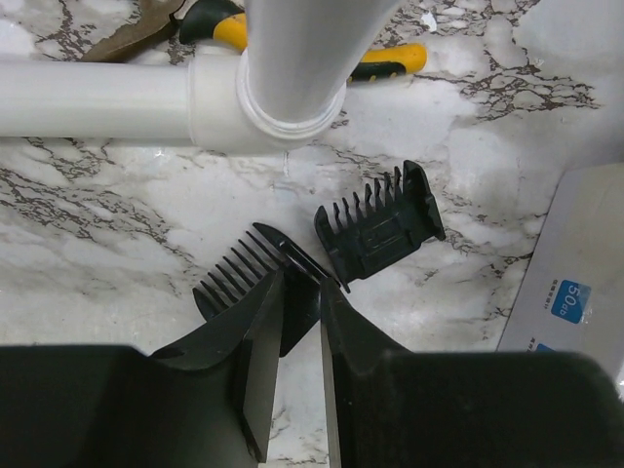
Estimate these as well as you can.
Between point (524, 212) and point (54, 218), the more distant from the lens is point (524, 212).
The camera is separated from point (99, 181) by 15.5 centimeters.
Point (255, 215) lies at roughly 16.5 centimeters from the camera.
Measured point to point, point (99, 181) and point (255, 215) are 6.5 centimeters apart.
From where the picture was taken, point (210, 219) is about 16.3 centimeters away.
